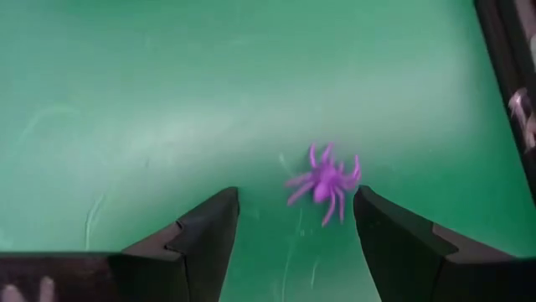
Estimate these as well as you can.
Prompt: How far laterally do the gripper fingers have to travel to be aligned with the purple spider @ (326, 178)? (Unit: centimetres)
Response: 1.3 cm right

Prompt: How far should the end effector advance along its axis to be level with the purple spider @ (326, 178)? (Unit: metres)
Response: 0.008 m

